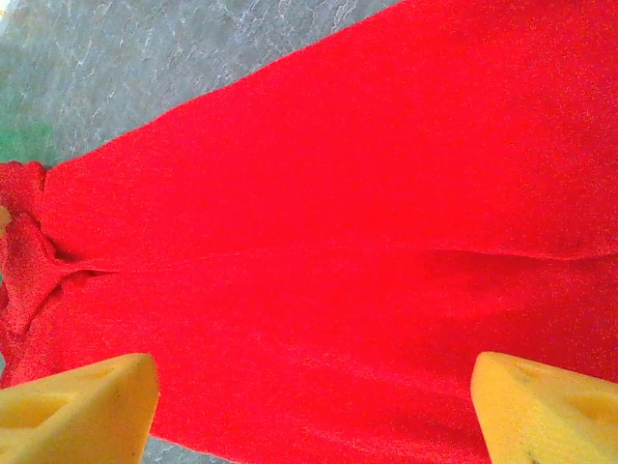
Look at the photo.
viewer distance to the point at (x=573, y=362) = 129 millimeters
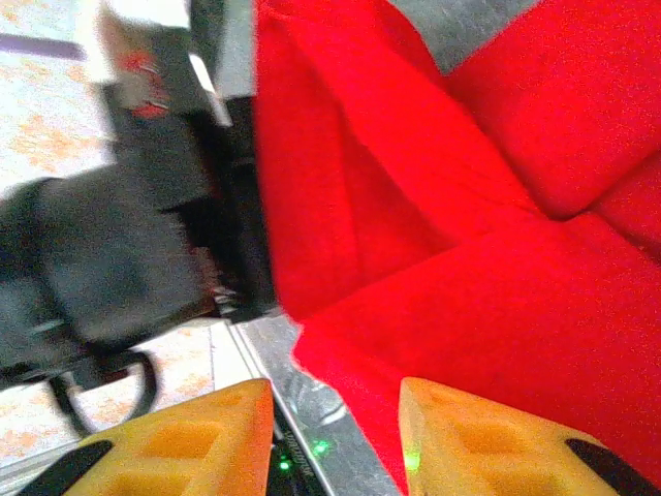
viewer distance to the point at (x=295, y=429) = 365 millimeters
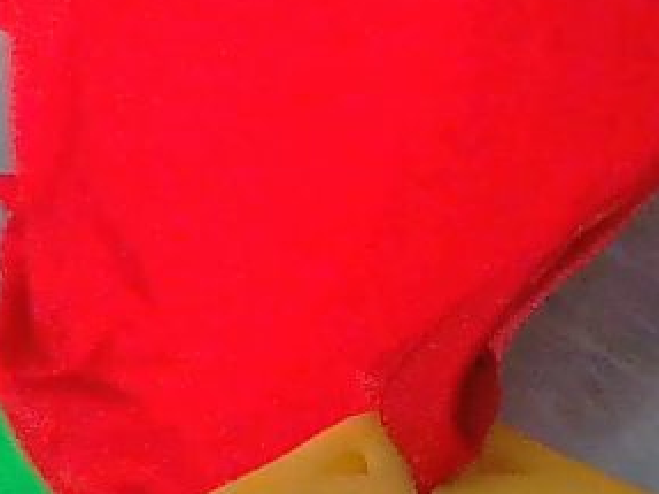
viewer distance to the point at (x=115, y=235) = 465 millimeters
